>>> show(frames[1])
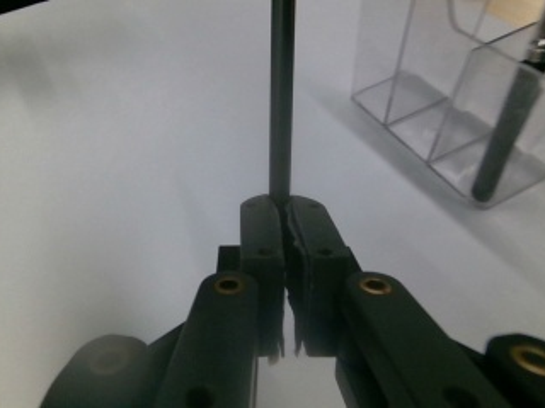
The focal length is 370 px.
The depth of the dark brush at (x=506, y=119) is 6.8 inches.
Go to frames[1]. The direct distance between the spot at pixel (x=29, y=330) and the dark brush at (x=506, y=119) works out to 10.2 inches.
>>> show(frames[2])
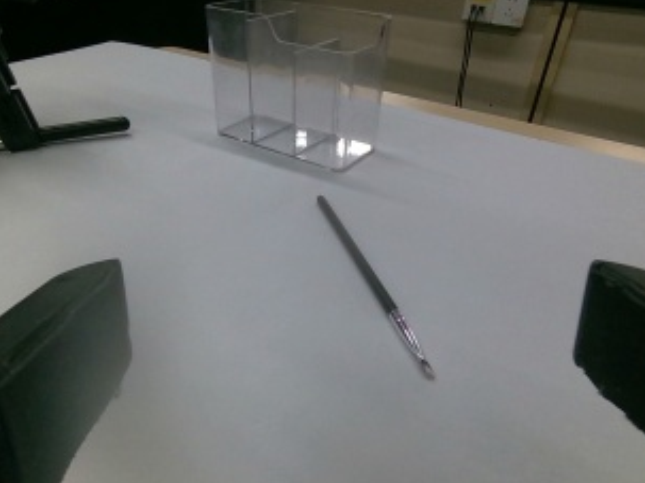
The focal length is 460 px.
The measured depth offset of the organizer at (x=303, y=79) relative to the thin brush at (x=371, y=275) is 3.1 inches.
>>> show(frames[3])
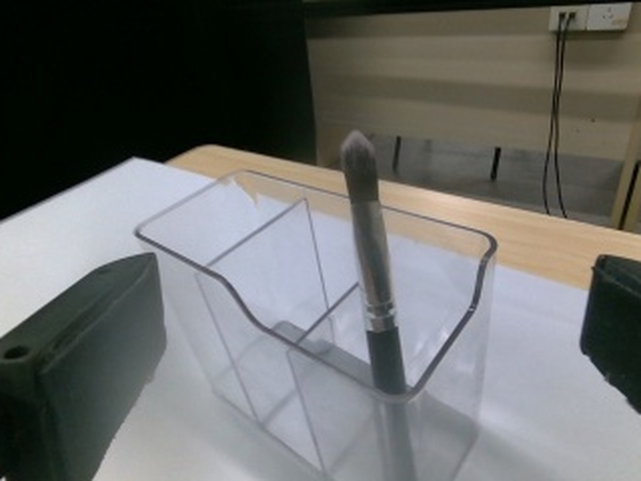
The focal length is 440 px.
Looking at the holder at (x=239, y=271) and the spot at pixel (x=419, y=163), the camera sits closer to the holder at (x=239, y=271).
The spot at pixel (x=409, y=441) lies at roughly 4.8 inches from the camera.
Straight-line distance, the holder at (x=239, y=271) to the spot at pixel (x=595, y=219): 58.4 inches.
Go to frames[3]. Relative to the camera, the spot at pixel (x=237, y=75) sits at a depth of 42.2 inches.
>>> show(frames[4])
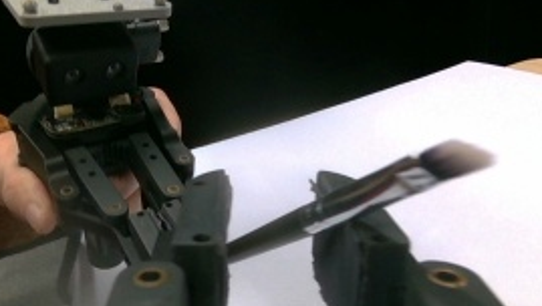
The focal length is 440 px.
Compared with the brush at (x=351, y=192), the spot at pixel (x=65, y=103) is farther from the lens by 4.8 inches.
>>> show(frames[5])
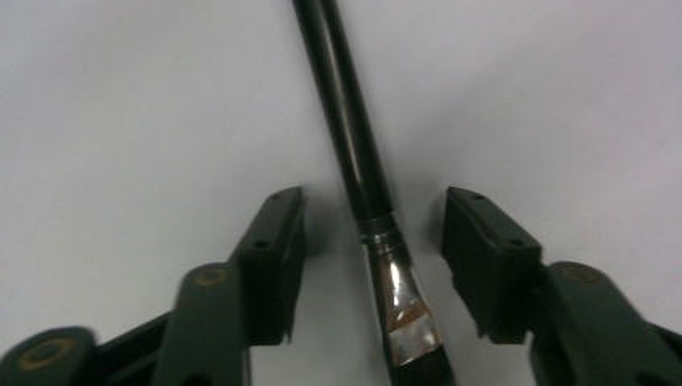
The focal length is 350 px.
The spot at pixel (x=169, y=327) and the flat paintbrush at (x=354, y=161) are 2.4 inches apart.
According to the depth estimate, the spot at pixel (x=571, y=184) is 4.2 inches from the camera.
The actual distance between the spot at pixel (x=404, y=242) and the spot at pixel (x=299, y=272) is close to 1.3 inches.
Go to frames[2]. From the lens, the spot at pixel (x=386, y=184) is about 13.0 inches away.
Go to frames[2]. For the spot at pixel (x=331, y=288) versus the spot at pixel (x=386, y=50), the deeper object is the spot at pixel (x=386, y=50).
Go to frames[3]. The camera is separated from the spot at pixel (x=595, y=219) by 52.9 inches.
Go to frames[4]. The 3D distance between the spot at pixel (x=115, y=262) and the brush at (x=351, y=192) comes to 8.1 inches.
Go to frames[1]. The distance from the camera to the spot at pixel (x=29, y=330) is 7.4 inches.
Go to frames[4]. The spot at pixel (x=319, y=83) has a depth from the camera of 38.4 inches.
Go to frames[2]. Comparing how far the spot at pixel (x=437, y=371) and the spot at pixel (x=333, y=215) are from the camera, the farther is the spot at pixel (x=333, y=215).
